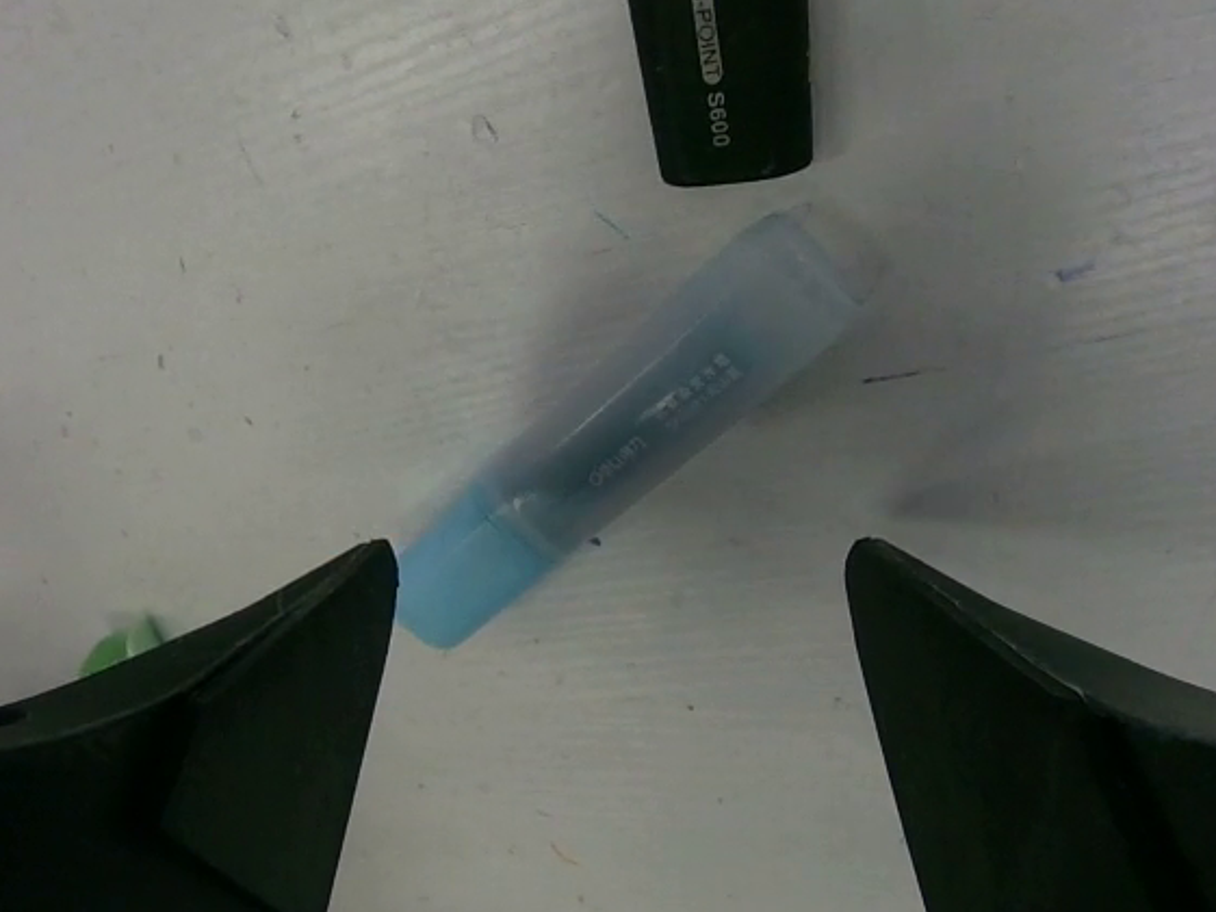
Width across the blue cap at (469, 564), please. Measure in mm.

About 23 mm.

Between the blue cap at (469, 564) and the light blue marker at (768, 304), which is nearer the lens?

The light blue marker.

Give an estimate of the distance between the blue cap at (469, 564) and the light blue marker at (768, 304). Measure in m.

About 0.078 m.

